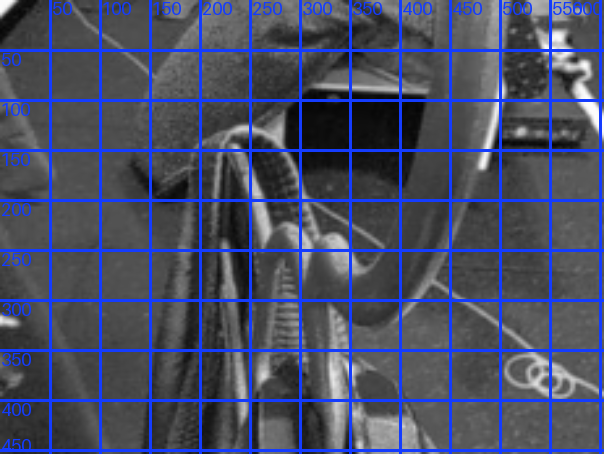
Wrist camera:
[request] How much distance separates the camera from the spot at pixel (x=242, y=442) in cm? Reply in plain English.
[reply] From the viewpoint of this photo, the spot at pixel (x=242, y=442) is 8.0 cm away.
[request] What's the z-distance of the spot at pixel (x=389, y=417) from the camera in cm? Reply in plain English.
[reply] The spot at pixel (x=389, y=417) lies at roughly 8.2 cm from the camera.
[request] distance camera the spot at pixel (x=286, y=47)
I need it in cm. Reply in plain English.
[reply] The image puts the spot at pixel (x=286, y=47) at a depth of 121.0 cm.
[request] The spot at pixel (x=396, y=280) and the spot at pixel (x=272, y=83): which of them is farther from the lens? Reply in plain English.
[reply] For the spot at pixel (x=396, y=280) versus the spot at pixel (x=272, y=83), the deeper object is the spot at pixel (x=272, y=83).
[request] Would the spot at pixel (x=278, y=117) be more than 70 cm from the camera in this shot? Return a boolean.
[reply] True
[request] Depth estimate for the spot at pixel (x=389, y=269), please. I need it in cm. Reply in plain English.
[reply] As far as I can tell, the spot at pixel (x=389, y=269) is 6.6 cm from the camera.
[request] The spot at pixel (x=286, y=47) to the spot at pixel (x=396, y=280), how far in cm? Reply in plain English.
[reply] Straight-line distance, the spot at pixel (x=286, y=47) to the spot at pixel (x=396, y=280): 118.6 cm.
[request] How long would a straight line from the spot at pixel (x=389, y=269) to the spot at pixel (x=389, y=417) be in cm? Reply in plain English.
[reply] Between the spot at pixel (x=389, y=269) and the spot at pixel (x=389, y=417), the distance is 2.5 cm.
